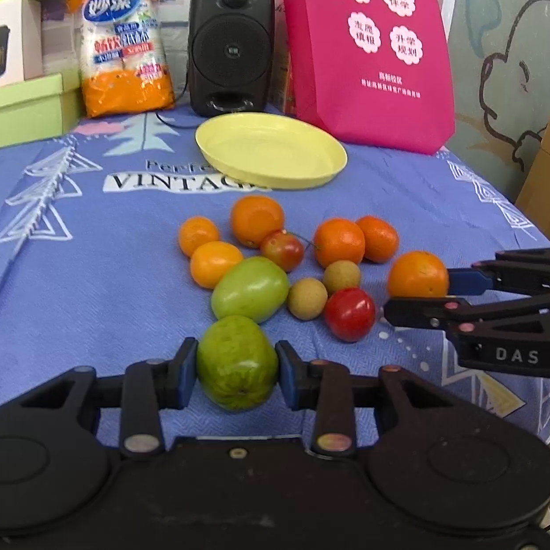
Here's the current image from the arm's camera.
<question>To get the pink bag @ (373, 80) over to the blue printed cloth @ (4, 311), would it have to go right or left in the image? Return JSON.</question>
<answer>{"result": "left"}</answer>
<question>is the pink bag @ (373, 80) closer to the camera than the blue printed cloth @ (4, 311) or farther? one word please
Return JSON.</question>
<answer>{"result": "farther"}</answer>
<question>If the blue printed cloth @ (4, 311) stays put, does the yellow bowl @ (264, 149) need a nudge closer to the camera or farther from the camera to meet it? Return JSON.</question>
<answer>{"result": "closer"}</answer>
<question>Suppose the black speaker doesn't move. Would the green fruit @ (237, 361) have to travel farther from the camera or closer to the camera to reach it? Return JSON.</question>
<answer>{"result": "farther"}</answer>
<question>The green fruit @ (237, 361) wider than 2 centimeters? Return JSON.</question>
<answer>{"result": true}</answer>
